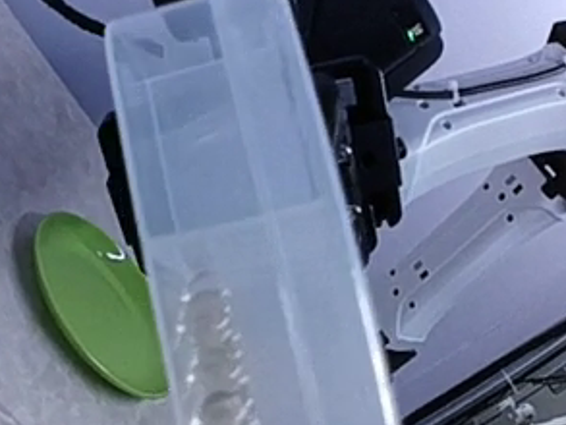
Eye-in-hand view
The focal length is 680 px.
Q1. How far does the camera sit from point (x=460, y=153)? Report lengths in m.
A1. It's 0.402 m away.

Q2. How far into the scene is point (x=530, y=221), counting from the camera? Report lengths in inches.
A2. 20.7 in.

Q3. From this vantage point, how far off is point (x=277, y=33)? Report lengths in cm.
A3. Depth: 7.6 cm.

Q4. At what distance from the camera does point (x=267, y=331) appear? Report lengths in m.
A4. Roughly 0.070 m.

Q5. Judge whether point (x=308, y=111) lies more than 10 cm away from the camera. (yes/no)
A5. no

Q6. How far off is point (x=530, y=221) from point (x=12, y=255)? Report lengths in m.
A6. Looks like 0.388 m.

